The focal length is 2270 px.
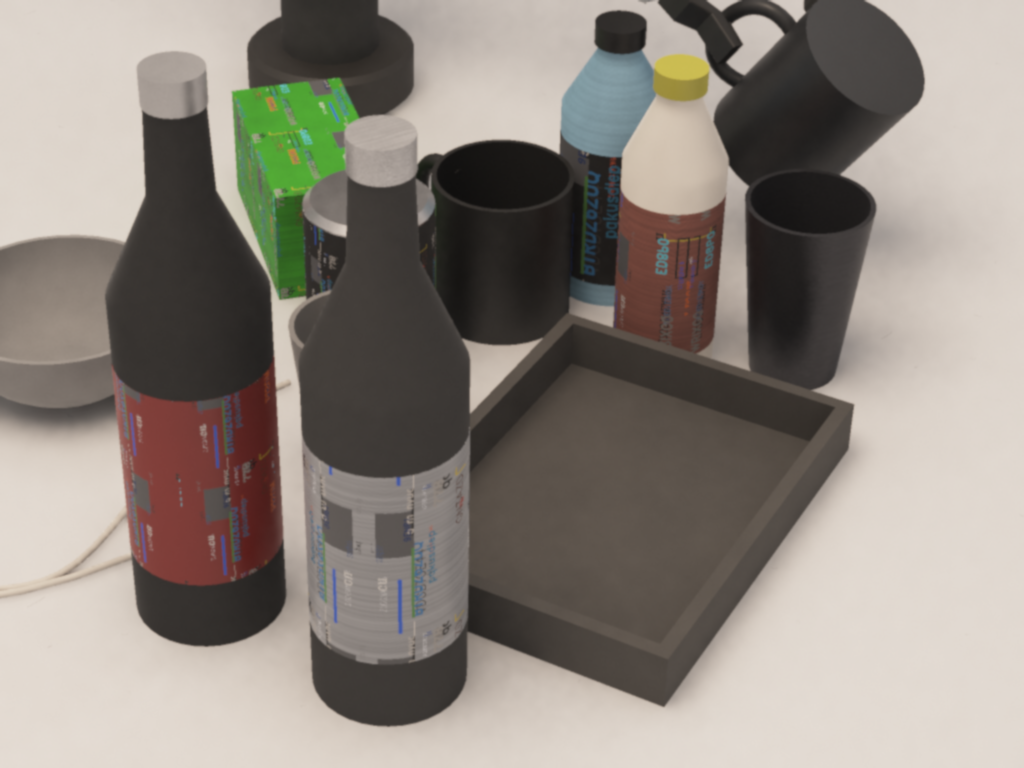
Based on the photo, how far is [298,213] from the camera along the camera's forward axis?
1.346 metres

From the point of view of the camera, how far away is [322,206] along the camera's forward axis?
1256 millimetres

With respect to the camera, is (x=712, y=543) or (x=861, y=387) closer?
(x=712, y=543)

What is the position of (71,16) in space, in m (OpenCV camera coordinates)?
(-0.326, -0.272, 1.681)

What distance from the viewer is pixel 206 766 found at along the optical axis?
1.058 meters

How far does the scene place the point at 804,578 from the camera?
1176mm

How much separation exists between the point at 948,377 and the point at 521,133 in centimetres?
37.5

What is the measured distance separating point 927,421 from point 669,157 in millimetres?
215

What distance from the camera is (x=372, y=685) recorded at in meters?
1.066

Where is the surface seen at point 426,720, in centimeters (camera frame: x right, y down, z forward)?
(-4.1, 16.1, 108.5)

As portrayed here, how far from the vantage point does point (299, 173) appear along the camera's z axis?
4.453ft

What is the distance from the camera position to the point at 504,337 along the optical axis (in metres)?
1.339

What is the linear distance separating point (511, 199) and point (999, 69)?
455 mm

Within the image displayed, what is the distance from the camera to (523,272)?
1315 millimetres

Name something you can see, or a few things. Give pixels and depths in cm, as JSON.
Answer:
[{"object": "cup", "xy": [803, 271], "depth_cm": 125.3}]

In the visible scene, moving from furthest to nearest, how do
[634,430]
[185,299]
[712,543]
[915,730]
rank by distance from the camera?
1. [634,430]
2. [712,543]
3. [915,730]
4. [185,299]

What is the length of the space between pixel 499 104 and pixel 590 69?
27.5 centimetres

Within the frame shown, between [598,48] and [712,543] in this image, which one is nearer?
[712,543]
